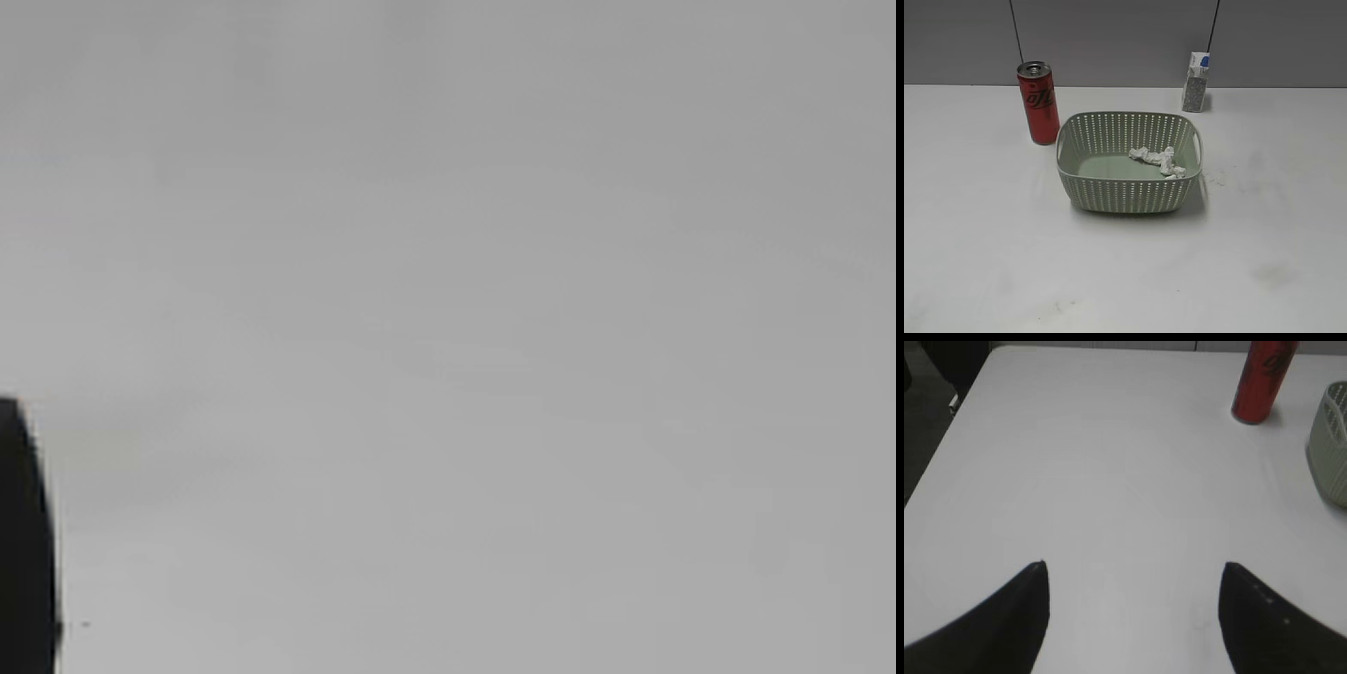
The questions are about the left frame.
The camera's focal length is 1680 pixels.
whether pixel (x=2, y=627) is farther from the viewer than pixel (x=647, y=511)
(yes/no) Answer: No
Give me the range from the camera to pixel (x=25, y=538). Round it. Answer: Depth: 12cm.
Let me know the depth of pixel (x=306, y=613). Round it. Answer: Pixel (x=306, y=613) sits about 33cm away.
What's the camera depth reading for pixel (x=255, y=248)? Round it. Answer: It's roughly 37cm from the lens.
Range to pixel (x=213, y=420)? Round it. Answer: That's 35cm.
